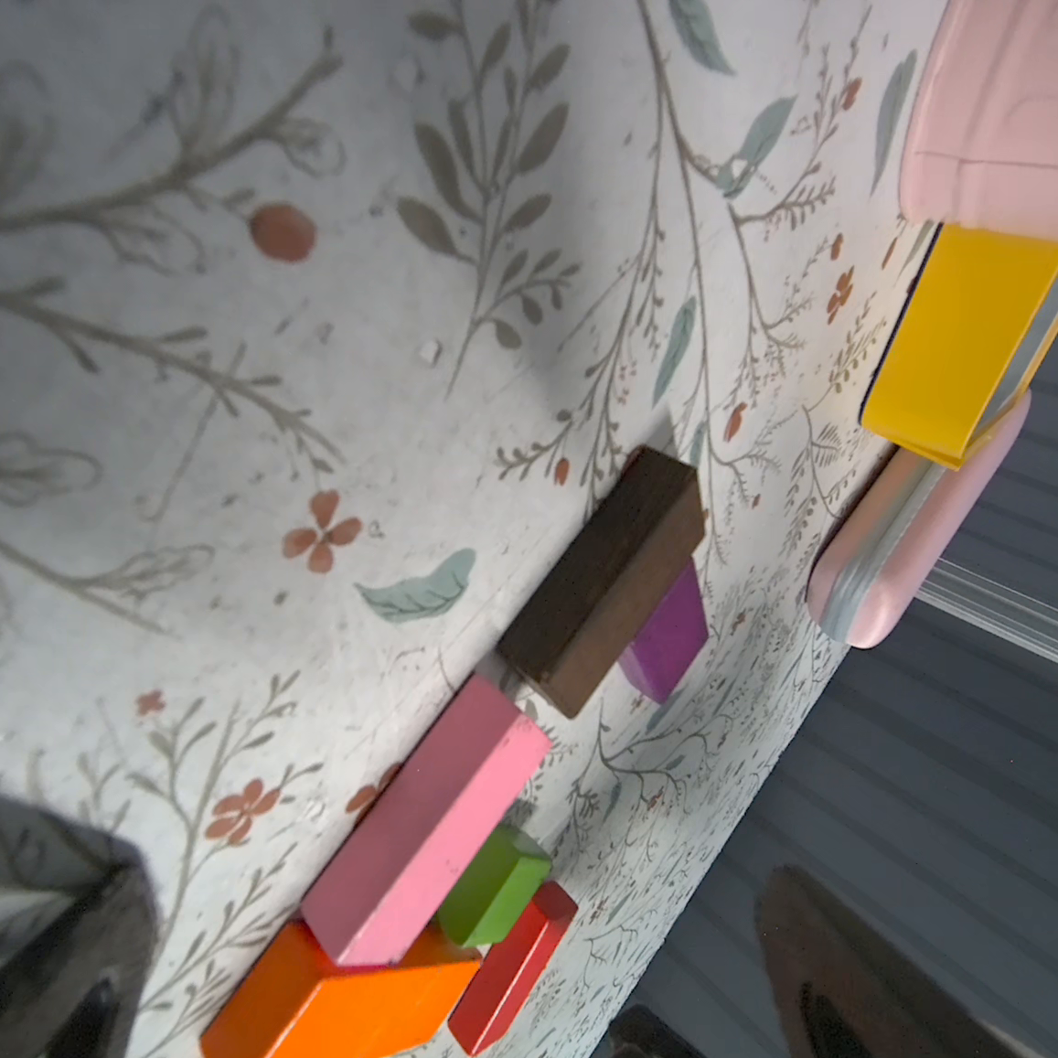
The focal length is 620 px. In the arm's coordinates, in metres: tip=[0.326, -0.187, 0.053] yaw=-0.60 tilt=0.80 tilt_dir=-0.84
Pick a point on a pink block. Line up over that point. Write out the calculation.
Pink block: at (385, 881)
Spot straight below the gripper: (326, 751)
Error right in the picture ≈ 0.001 m
Error up in the picture ≈ -0.030 m
Picture right, in the arm's axes = (cos(yaw), sin(yaw)) = (cos(-0.60), sin(-0.60)) = (0.825, -0.565)
Picture up, in the arm's axes = (-sin(yaw), cos(yaw)) = (0.565, 0.825)
Move = error right × picture right + error up × picture up = 0.001 × (0.825, -0.565) + (-0.030) × (0.565, 0.825) = (-0.016, -0.025) m
New position = tip + move = (0.326, -0.187) + (-0.016, -0.025) = (0.310, -0.212) m
Distance to move = √((-0.016)² + (-0.025)²) = 0.030 m
Lined up to begin with (within 0.02 m)? 0.030 ≥ 0.02, so no
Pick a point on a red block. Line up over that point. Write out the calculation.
Red block: at (513, 966)
Spot straight below the gripper: (326, 751)
Error right in the picture ≈ 0.051 m
Error up in the picture ≈ -0.159 m
Picture right, in the arm's axes = (cos(yaw), sin(yaw)) = (cos(-0.60), sin(-0.60)) = (0.825, -0.565)
Picture up, in the arm's axes = (-sin(yaw), cos(yaw)) = (0.565, 0.825)
Move = error right × picture right + error up × picture up = 0.051 × (0.825, -0.565) + (-0.159) × (0.565, 0.825) = (-0.048, -0.160) m
New position = tip + move = (0.326, -0.187) + (-0.048, -0.160) = (0.278, -0.347) m
Distance to move = √((-0.048)² + (-0.160)²) = 0.167 m
Lined up to begin with (within 0.02 m)? 0.167 ≥ 0.02, so no
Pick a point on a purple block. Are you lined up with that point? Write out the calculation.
Purple block: at (666, 646)
Spot straight below the gripper: (326, 751)
Error right in the picture ≈ 0.103 m
Error up in the picture ≈ -0.034 m (as if seen from straight overhead; perspective puts the point's pixel above the landing spot)
Picture right, in the arm's axes = (cos(yaw), sin(yaw)) = (cos(-0.60), sin(-0.60)) = (0.825, -0.565)
Picture up, in the arm's axes = (-sin(yaw), cos(yaw)) = (0.565, 0.825)
Move = error right × picture right + error up × picture up = 0.103 × (0.825, -0.565) + (-0.034) × (0.565, 0.825) = (0.066, -0.086) m
New position = tip + move = (0.326, -0.187) + (0.066, -0.086) = (0.392, -0.273) m
Distance to move = √(0.066² + (-0.086)²) = 0.108 m
Lined up (within 0.02 m)? 0.108 ≥ 0.02, so no
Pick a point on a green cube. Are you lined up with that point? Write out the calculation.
Green cube: at (507, 870)
Spot straight below the gripper: (326, 751)
Error right in the picture ≈ 0.038 m
Error up in the picture ≈ -0.072 m
Picture right, in the arm's axes = (cos(yaw), sin(yaw)) = (cos(-0.60), sin(-0.60)) = (0.825, -0.565)
Picture up, in the arm's axes = (-sin(yaw), cos(yaw)) = (0.565, 0.825)
Move = error right × picture right + error up × picture up = 0.038 × (0.825, -0.565) + (-0.072) × (0.565, 0.825) = (-0.009, -0.081) m
New position = tip + move = (0.326, -0.187) + (-0.009, -0.081) = (0.317, -0.268) m
Distance to move = √((-0.009)² + (-0.081)²) = 0.081 m
Lined up (within 0.02 m)? 0.081 ≥ 0.02, so no
